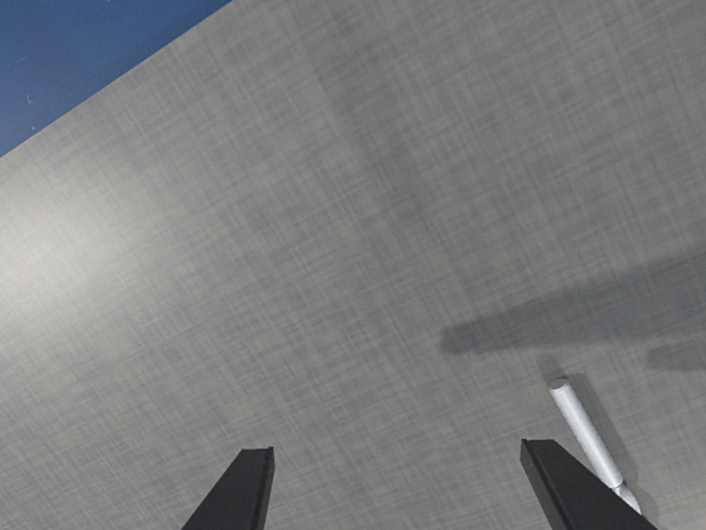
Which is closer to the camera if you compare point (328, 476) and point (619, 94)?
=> Point (619, 94).
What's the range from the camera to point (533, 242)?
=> 155 mm.
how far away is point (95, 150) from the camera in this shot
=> 164 mm.
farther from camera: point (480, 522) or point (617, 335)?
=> Point (480, 522).
